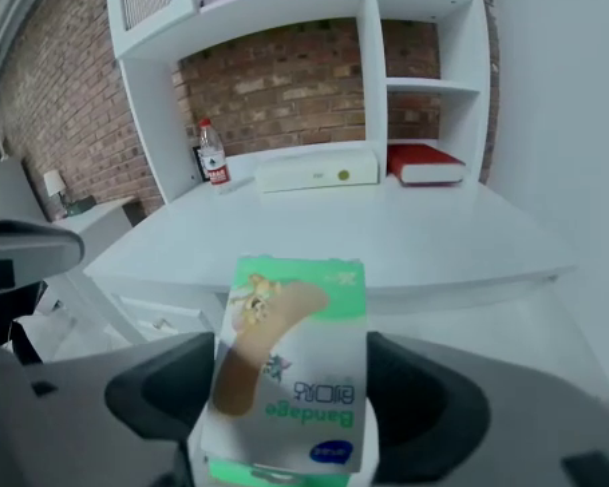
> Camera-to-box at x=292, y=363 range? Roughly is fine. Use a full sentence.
Looking through the camera, the box at x=292, y=363 is about 80mm away.
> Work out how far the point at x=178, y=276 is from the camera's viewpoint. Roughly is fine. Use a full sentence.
Measured from the camera, the point at x=178, y=276 is 293mm away.
